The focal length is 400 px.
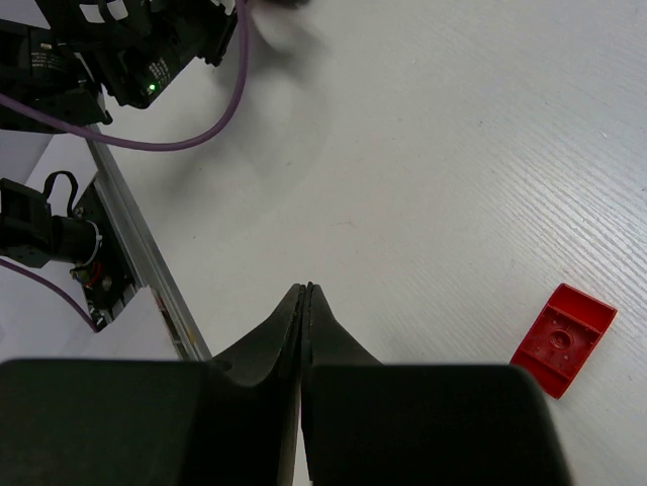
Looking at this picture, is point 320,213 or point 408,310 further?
point 320,213

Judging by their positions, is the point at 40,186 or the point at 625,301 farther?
the point at 40,186

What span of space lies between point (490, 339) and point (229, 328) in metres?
0.260

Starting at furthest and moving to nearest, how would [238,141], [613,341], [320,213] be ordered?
1. [238,141]
2. [320,213]
3. [613,341]

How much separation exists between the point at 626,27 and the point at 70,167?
2.484ft

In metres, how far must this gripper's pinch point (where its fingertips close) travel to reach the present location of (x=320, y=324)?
0.048

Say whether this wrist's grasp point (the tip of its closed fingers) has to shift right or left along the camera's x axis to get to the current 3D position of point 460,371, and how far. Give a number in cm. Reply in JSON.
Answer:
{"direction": "right", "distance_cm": 1.8}

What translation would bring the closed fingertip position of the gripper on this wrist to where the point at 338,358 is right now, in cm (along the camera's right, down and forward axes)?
(0.9, 0.6, -6.9)

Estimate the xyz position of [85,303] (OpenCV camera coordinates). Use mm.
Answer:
(-348, 79, 572)

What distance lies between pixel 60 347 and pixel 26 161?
376 mm

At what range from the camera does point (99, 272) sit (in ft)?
1.825

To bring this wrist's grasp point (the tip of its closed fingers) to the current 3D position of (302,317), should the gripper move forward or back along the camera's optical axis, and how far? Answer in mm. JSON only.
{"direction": "back", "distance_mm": 41}

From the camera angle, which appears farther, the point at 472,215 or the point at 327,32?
the point at 327,32

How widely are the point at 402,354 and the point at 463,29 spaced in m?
0.276

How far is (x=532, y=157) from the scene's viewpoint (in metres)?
0.287

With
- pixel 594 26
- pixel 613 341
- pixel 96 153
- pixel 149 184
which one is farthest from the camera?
pixel 96 153

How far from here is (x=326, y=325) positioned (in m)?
0.101

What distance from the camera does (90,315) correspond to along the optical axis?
1.835 feet

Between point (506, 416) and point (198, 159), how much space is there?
51.0 cm

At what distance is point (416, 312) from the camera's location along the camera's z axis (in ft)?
1.034

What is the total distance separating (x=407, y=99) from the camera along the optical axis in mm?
350

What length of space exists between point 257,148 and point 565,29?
0.299 metres

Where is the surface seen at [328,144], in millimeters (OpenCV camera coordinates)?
(4, -103, 390)

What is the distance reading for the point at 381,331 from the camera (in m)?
0.328

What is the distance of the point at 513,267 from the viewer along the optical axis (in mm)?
282

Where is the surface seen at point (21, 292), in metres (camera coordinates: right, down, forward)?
(-0.540, 0.077, 0.700)

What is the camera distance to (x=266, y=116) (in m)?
0.443
